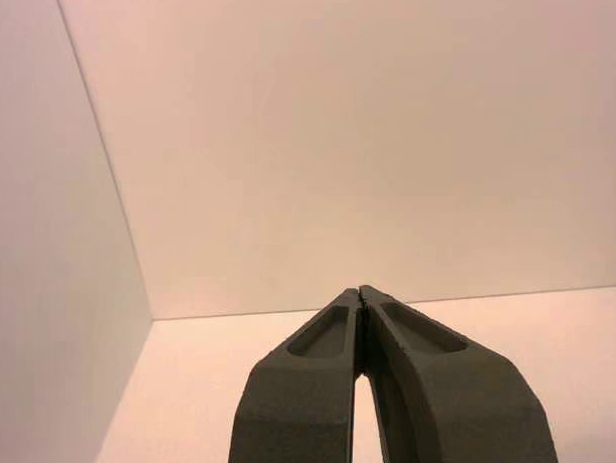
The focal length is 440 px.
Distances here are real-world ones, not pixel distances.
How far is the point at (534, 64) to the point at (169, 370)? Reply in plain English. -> Measured point to point, the point at (534, 64) and the point at (169, 370) are 66.1 centimetres apart.
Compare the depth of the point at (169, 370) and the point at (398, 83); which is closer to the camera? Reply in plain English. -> When the point at (169, 370) and the point at (398, 83) are compared by distance to the camera, the closer is the point at (398, 83).
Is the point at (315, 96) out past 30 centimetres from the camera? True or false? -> true
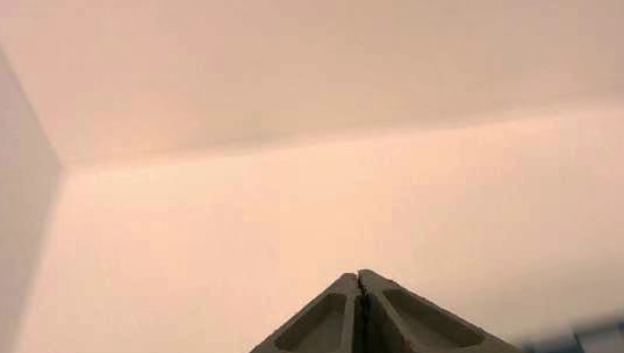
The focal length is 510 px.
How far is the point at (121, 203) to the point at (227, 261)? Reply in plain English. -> Measured point to point, the point at (121, 203) and the point at (227, 261) are 16.6 centimetres apart.
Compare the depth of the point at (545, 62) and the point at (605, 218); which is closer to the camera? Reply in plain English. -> When the point at (545, 62) and the point at (605, 218) are compared by distance to the camera, the closer is the point at (605, 218).
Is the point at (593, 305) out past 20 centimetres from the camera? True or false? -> true
